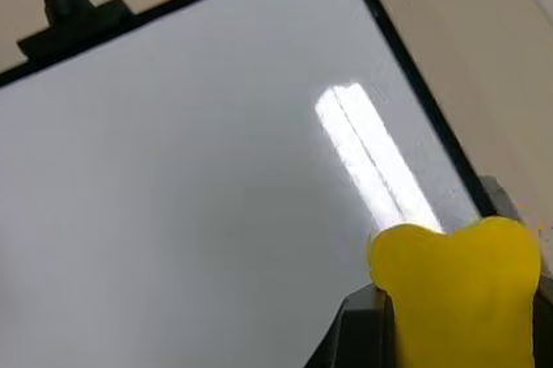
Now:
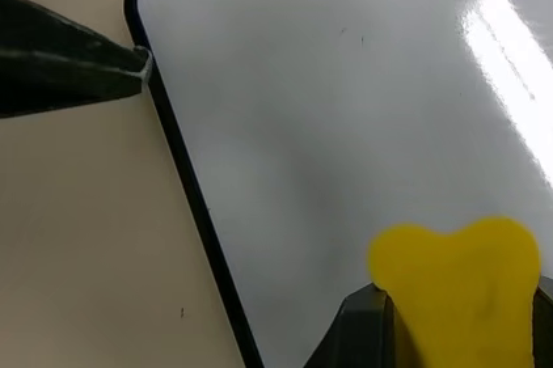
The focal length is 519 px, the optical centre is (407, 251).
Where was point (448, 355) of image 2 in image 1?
moved
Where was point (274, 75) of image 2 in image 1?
out of view
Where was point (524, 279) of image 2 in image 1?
moved
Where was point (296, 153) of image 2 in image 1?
out of view
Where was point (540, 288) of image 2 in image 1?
on the gripper
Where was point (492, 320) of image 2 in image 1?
moved
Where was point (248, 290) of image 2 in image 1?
out of view
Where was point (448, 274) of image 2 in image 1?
moved
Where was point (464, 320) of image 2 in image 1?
moved
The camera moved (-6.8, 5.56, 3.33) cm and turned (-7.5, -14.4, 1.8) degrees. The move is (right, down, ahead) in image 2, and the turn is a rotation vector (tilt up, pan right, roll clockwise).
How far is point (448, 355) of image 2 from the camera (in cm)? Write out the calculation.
Match in image 1: it moved, so can't triangulate
Depth: about 8.7 cm
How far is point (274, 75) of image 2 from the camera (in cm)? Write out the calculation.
Match in image 1: out of view, so can't triangulate
Depth: about 13.4 cm
